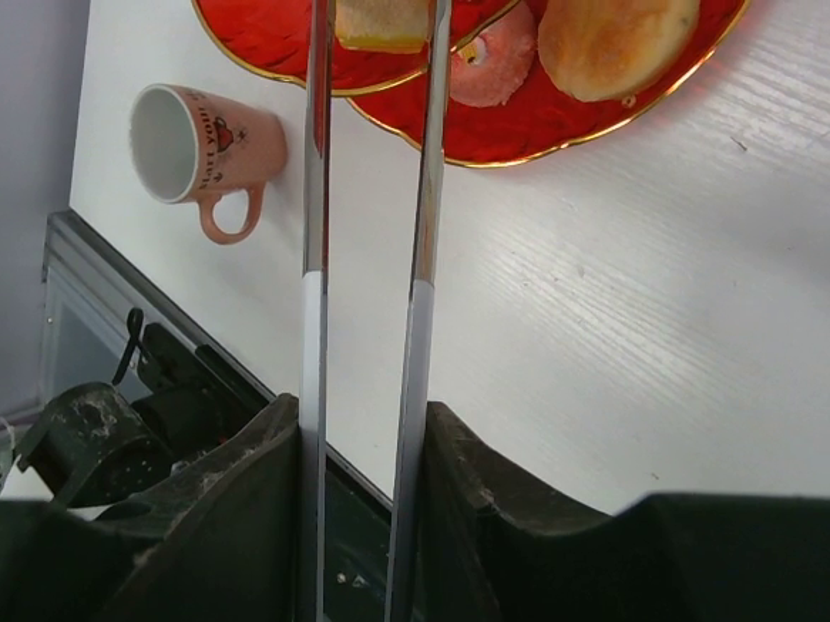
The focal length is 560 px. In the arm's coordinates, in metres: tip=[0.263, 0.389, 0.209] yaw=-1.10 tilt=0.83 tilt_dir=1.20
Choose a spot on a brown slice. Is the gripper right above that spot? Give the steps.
Brown slice: at (604, 49)
Going straight down, the gripper lands at: (575, 291)
Error right in the image ≈ 0.014 m
Error up in the image ≈ 0.109 m
Image right, in the arm's axes = (cos(yaw), sin(yaw)) = (cos(-1.10), sin(-1.10)) = (0.454, -0.891)
Image up, in the arm's axes = (-sin(yaw), cos(yaw)) = (0.891, 0.454)
Move = error right × image right + error up × image up = 0.014 × (0.454, -0.891) + 0.109 × (0.891, 0.454) = (0.103, 0.037) m
Target = tip + move = (0.263, 0.389) + (0.103, 0.037) = (0.366, 0.426) m
Distance to move = √(0.103² + 0.037²) = 0.109 m
Lined up (within 0.02 m)? 0.109 ≥ 0.02, so no
